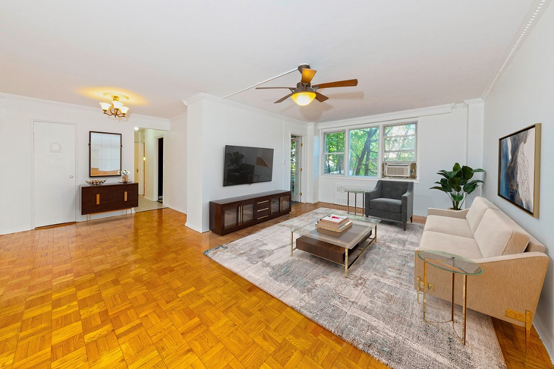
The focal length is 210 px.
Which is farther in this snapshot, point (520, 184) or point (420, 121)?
point (420, 121)

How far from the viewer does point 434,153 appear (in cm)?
486

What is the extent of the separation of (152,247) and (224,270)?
1.48 meters

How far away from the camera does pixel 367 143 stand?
19.5 ft

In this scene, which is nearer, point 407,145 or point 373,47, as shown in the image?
point 373,47

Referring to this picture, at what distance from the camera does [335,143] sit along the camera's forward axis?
6645 mm

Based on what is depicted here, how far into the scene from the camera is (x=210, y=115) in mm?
4000

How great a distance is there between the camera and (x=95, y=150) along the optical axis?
4848 millimetres

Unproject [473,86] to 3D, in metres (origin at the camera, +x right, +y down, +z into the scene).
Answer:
(3.29, -1.64, 3.54)

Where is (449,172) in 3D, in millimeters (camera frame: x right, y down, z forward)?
(3360, -232, 4129)

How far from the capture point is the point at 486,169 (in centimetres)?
388

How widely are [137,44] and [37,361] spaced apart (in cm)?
284

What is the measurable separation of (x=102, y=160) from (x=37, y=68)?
2554 millimetres

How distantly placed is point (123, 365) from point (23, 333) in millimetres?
981

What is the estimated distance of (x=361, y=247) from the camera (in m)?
3.07

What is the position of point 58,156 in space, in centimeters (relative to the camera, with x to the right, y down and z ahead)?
(-454, -58, 439)

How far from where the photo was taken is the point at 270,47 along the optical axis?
2346mm

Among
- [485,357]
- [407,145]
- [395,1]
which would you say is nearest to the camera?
[485,357]

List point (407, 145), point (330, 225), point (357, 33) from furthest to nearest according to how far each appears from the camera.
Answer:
point (407, 145), point (330, 225), point (357, 33)

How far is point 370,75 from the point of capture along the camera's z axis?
311 cm

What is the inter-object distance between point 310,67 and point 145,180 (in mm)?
6894

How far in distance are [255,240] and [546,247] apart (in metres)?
3.15
